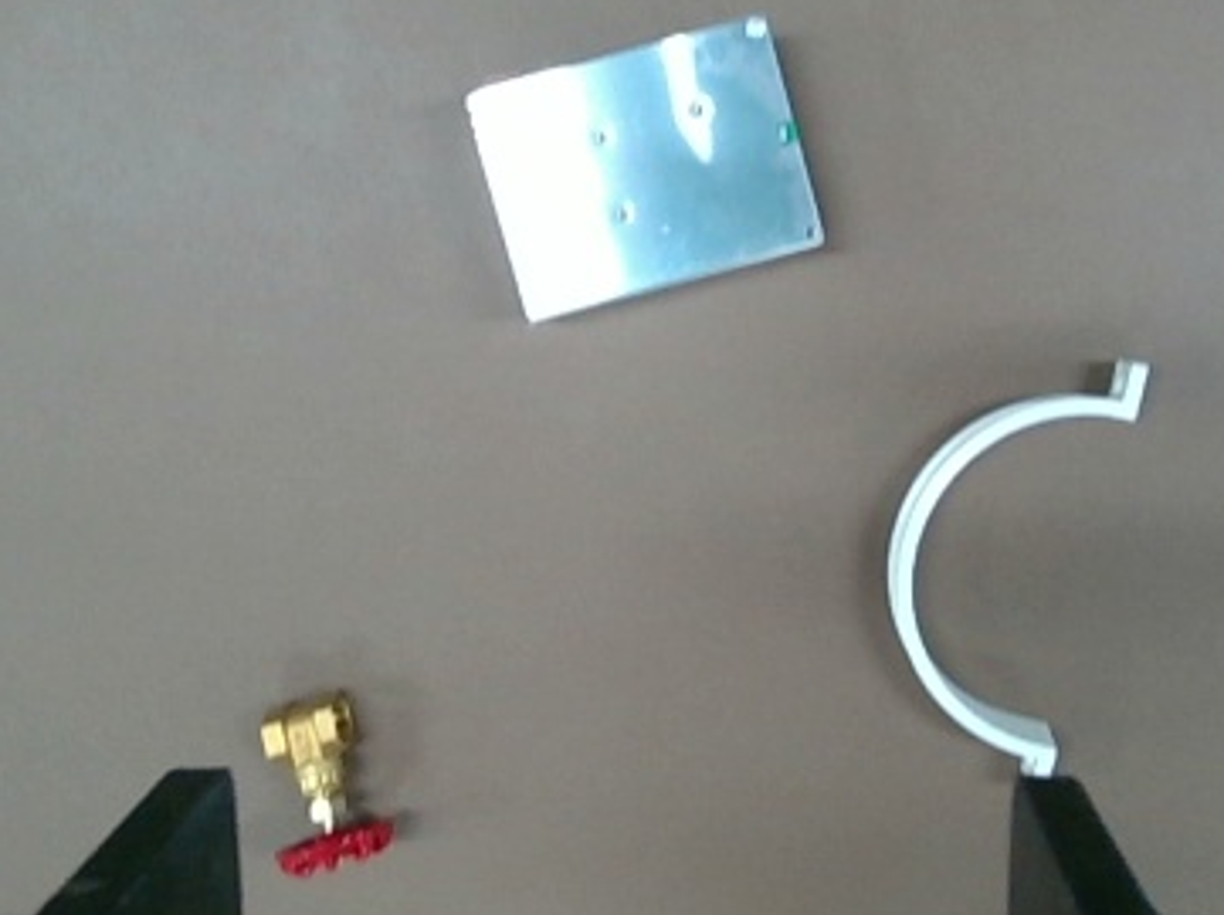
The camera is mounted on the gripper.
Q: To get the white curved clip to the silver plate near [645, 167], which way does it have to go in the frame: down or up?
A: Up.
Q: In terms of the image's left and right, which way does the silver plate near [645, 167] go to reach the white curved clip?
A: Right.
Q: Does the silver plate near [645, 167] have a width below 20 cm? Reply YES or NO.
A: YES.
